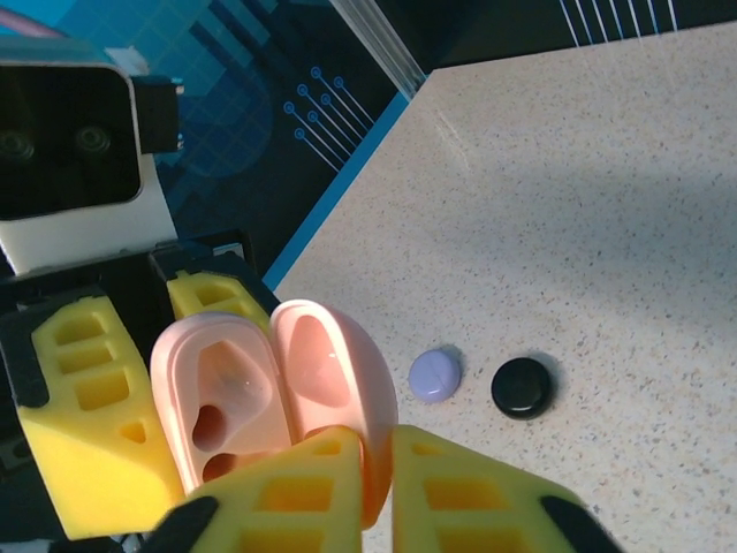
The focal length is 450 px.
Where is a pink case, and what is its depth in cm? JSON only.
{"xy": [236, 402], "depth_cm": 8.9}
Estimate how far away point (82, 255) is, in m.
0.144
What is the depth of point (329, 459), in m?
0.075
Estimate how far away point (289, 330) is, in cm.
8.9
